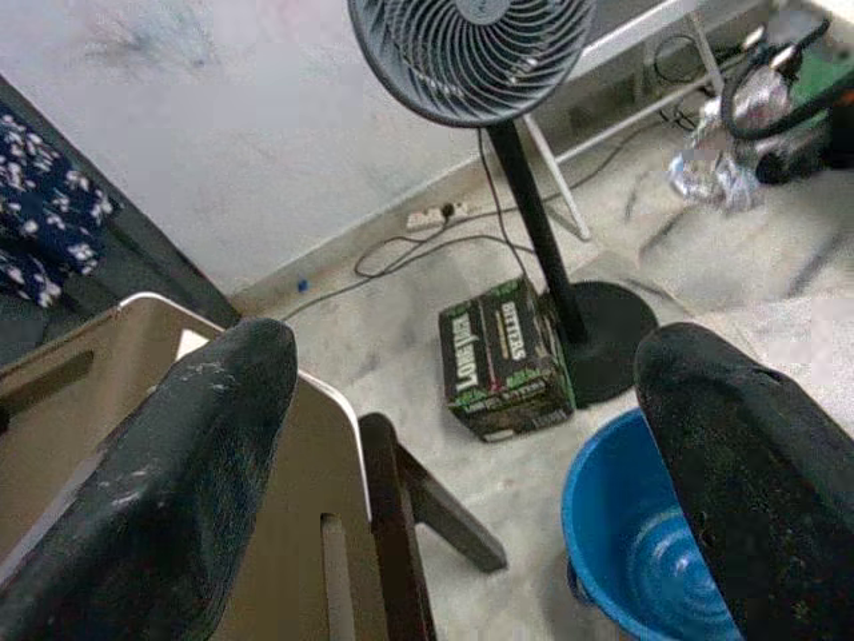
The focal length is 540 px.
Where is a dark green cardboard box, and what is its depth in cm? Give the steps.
Pixel: (509, 387)
Opposite edges: (477, 296), (523, 432)
Size in the image = √((523 − 477)² + (432 − 296)²) = 144 px
Real size ≈ 25.1 cm
Distance from the camera = focal length × real size / size in the image = 540 × 25.1 / 144 = 94.1 cm
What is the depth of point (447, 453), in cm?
99.4
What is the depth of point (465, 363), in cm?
92.5
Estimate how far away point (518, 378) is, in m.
0.857
